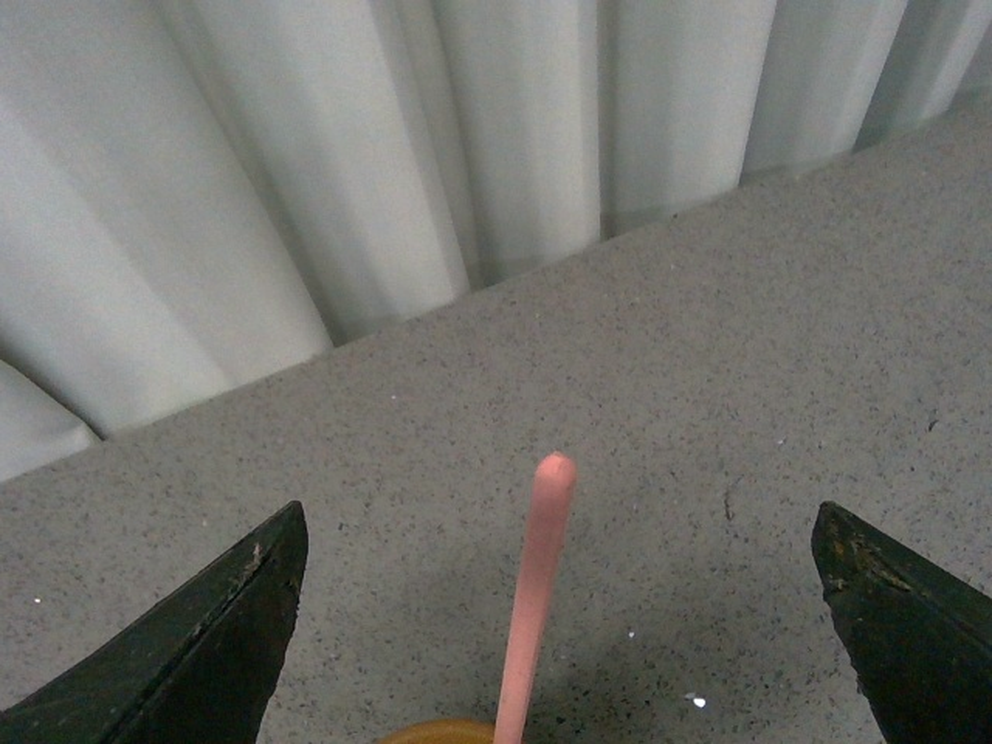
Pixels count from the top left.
> What's the range from the camera to the salmon-pink chopstick in inches? Round it. Just the number.
5
